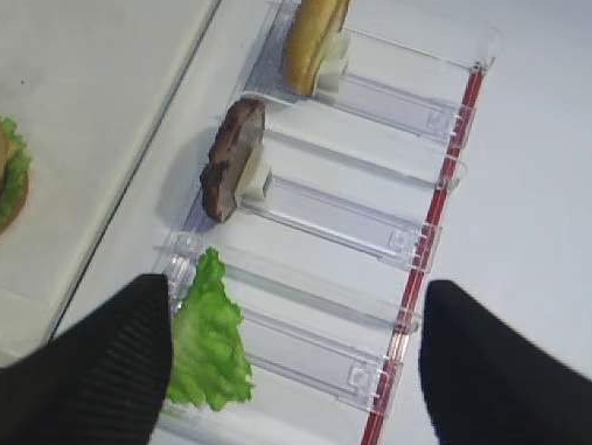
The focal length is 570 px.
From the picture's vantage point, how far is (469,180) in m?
0.453

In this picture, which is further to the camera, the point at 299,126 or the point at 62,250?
the point at 299,126

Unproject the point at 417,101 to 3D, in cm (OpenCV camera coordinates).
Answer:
(10.2, -10.2, 47.2)

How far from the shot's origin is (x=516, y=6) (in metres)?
0.500

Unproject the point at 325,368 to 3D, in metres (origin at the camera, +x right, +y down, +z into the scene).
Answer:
(0.021, 0.103, 0.410)

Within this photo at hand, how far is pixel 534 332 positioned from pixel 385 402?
0.398 ft

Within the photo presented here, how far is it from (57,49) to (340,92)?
237 mm

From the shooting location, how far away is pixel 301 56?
390 millimetres

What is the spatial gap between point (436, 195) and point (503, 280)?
81mm

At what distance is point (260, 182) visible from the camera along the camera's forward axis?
39.9 cm

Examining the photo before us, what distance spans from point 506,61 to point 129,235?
0.345 meters

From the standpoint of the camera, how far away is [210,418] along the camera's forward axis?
1.309 ft

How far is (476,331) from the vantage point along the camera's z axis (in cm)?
9.5

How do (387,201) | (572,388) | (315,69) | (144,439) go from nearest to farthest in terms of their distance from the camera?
(572,388) < (144,439) < (315,69) < (387,201)

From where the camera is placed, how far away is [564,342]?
0.420 metres

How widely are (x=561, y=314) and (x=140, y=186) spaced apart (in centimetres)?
33.1

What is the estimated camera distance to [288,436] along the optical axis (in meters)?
0.397

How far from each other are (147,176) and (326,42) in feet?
0.568

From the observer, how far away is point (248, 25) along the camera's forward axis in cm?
48.7

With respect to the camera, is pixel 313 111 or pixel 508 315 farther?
pixel 313 111

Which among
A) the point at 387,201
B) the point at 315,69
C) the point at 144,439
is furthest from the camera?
the point at 387,201

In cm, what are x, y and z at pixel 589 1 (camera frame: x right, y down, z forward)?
(26.4, -19.9, 50.3)

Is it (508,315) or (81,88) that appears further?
(81,88)
